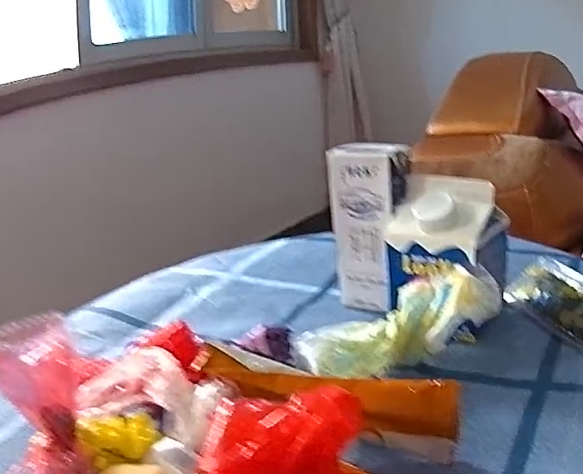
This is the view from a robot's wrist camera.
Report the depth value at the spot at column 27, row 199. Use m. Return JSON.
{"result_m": 1.422}
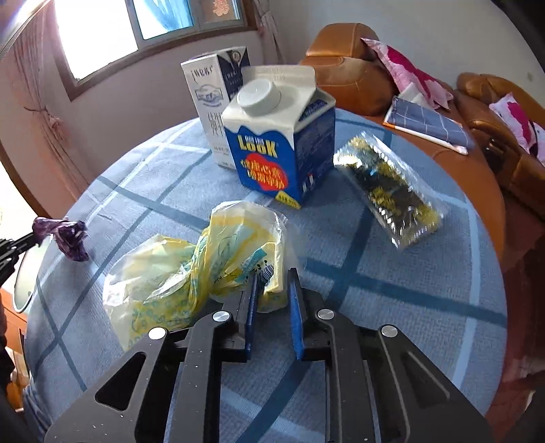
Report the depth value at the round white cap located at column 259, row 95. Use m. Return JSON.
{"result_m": 0.124}
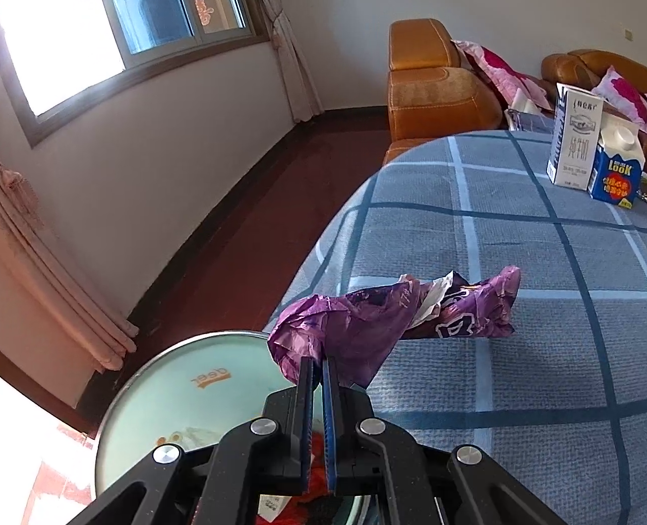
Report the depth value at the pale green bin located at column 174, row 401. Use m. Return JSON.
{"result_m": 0.254}
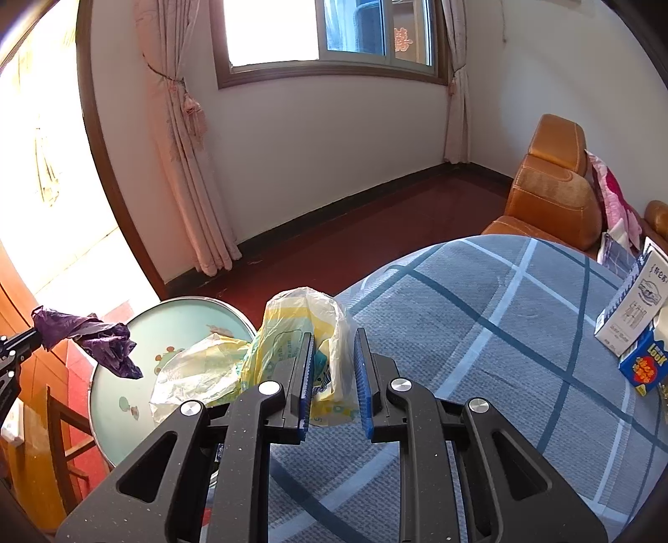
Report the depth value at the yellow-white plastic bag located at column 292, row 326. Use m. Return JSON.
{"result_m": 0.120}
